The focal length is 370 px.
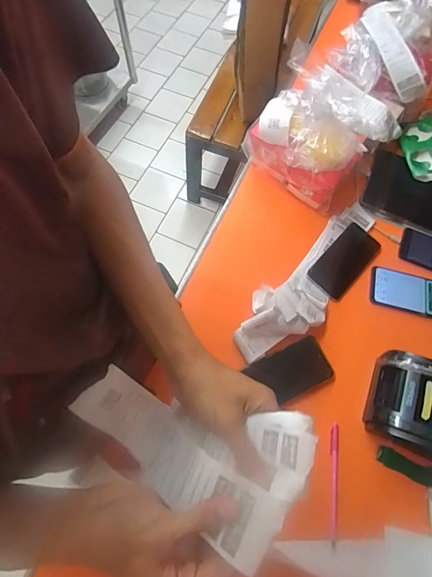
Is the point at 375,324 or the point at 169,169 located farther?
the point at 169,169

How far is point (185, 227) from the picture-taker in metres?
1.533

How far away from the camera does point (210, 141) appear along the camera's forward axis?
1194mm

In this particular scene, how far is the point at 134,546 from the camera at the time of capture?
0.324 meters

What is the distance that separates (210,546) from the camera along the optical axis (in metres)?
0.351

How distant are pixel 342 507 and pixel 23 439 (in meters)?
0.460

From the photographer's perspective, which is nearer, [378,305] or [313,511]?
[313,511]

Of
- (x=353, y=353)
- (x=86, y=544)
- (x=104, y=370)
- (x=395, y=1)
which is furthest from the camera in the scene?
(x=395, y=1)

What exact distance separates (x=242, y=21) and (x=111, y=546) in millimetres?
1183

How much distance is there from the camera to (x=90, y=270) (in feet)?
1.277

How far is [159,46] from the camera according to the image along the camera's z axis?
69.81 inches

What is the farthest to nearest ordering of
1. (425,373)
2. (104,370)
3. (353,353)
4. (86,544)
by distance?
(353,353)
(425,373)
(104,370)
(86,544)

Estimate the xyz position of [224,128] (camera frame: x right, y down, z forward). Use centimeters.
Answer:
(3.1, -58.5, 124.3)

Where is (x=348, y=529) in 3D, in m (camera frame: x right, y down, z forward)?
(0.191, 0.333, 0.582)

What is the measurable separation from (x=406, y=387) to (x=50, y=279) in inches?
20.13

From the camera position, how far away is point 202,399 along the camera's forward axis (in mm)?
365

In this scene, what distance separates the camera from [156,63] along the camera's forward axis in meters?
1.749

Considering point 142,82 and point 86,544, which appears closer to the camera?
point 86,544

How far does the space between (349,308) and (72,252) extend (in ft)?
1.616

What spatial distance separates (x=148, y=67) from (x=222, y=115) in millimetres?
810

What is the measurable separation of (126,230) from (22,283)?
12.9cm

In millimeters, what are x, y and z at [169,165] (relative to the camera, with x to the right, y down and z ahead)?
(-210, -570, 1600)

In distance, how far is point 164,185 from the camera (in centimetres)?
159.6
